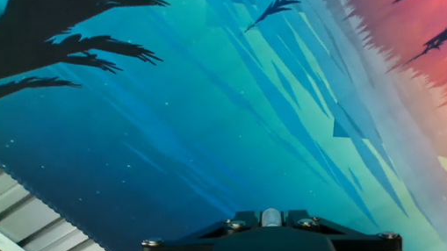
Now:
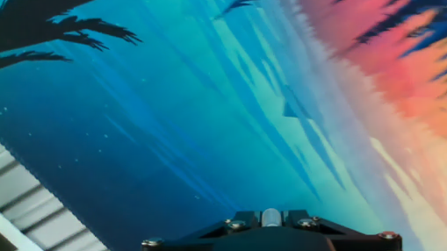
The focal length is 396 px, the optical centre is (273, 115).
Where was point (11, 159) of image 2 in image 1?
[26, 193]
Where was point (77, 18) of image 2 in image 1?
[81, 37]
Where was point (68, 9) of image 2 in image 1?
[68, 26]
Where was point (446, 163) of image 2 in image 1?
out of view
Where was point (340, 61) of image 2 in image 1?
[403, 71]
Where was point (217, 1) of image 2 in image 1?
[248, 7]
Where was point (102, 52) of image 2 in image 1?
[115, 74]
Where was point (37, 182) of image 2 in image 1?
[57, 216]
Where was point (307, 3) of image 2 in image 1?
[362, 2]
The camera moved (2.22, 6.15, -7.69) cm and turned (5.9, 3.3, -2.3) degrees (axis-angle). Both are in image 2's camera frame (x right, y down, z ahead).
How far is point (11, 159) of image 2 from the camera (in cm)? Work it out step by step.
Same point in image 1: (26, 193)
Lens distortion: small
With the camera's turn undone = (26, 193) rotated by (-5.9, -3.3, 2.3) degrees = (-18, 229)
Disparity in y = 229 - 159 = 70 px
Pixels from centre = 229 - 115 = 114 px
Depth = (focal length · move down - pixels from centre · move ahead) / disparity = (396 · 6.15 - 114 · (-7.69)) / 70 = (2435.4 - (-876.66)) / 70 = 3312.06 / 70 = 47.3 cm
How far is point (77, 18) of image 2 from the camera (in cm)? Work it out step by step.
Same point in image 1: (81, 37)
Lens distortion: small
With the camera's turn undone = (81, 37) rotated by (-5.9, -3.3, 2.3) degrees = (58, 69)
Disparity in y = 69 - 18 = 51 px
Pixels from centre = 69 - 115 = -46 px
Depth = (focal length · move down - pixels from centre · move ahead) / disparity = (396 · 6.15 - (-46) · (-7.69)) / 51 = (2435.4 - 353.74) / 51 = 2081.66 / 51 = 40.8 cm
